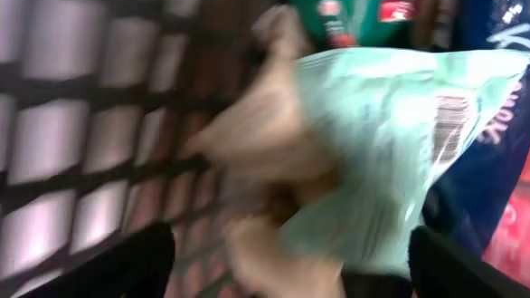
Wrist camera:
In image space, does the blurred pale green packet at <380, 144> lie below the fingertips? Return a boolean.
False.

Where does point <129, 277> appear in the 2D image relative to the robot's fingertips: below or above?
In the 2D image, point <129, 277> is below the robot's fingertips.

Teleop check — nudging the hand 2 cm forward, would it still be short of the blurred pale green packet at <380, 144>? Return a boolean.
True

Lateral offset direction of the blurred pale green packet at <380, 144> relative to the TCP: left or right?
Hmm, right.

